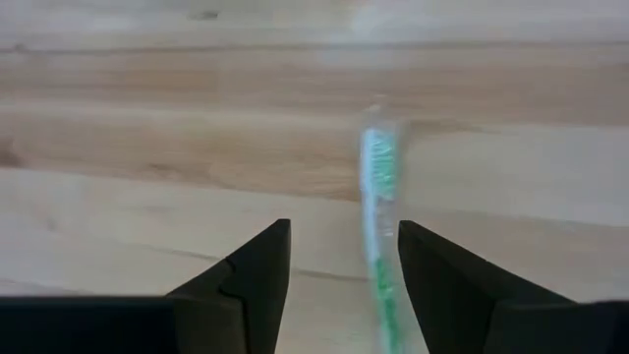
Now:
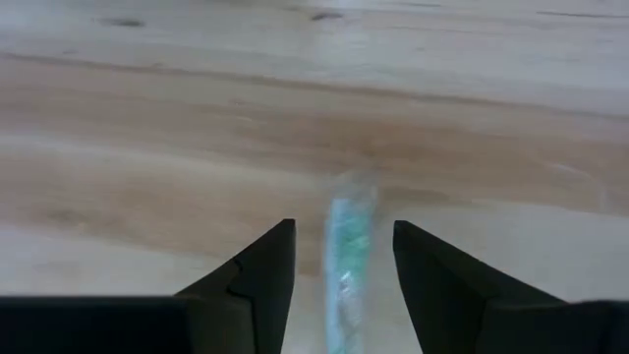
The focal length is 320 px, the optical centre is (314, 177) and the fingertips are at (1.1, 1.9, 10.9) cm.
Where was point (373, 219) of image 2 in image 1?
[402, 149]
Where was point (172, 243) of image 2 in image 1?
[241, 183]
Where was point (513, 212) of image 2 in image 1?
[520, 132]
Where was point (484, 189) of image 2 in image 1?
[493, 114]
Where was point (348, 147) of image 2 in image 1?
[379, 92]
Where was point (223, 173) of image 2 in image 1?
[279, 123]
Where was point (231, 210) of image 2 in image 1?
[286, 152]
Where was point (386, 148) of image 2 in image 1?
[409, 89]
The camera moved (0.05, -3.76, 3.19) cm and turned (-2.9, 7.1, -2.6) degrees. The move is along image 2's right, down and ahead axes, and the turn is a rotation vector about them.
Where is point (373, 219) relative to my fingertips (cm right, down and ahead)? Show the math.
Match in image 1: (402, 149)
Lens distortion: small
Without the rotation = (402, 149) rotated by (2.9, -7.1, 2.6) degrees = (362, 137)
Parallax in y = 137 - 219 = -82 px
Pixels from centre = 137 - 177 = -40 px
Depth = (focal length × move down - pixels from centre × move ahead) / parallax = (320 × (-3.76) - (-40) × 3.19) / (-82) = (-1203.2 - (-127.6)) / (-82) = -1075.6 / (-82) = 13.1 cm
Right of the camera = (x - centre x) × depth / focal length = (373 - 314) × 13.1 / 320 = 2.4 cm
Down from the camera = (y - centre y) × depth / focal length = (219 - 177) × 13.1 / 320 = 1.7 cm
Offset = (right, down, depth) - fingertips = (2.4, 1.7, 13.1) - (1.1, 1.9, 10.9) = (1.3, -0.2, 2.2) cm
If I closed now, would that point be between the fingertips? no
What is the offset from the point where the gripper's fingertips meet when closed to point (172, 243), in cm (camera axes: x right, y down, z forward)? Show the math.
Match in image 1: (241, 183)
Lens distortion: small
Without the rotation = (241, 183) rotated by (2.9, -7.1, 2.6) degrees = (198, 162)
Parallax in y = 162 - 243 = -81 px
Pixels from centre = 162 - 177 = -15 px
Depth = (focal length × move down - pixels from centre × move ahead) / parallax = (320 × (-3.76) - (-15) × 3.19) / (-81) = (-1203.2 - (-47.85)) / (-81) = -1155.35 / (-81) = 14.3 cm
Right of the camera = (x - centre x) × depth / focal length = (172 - 314) × 14.3 / 320 = -6.3 cm
Down from the camera = (y - centre y) × depth / focal length = (243 - 177) × 14.3 / 320 = 2.9 cm
Offset = (right, down, depth) - fingertips = (-6.3, 2.9, 14.3) - (1.1, 1.9, 10.9) = (-7.4, 1.0, 3.4) cm
If I closed now, would that point be between the fingertips? no
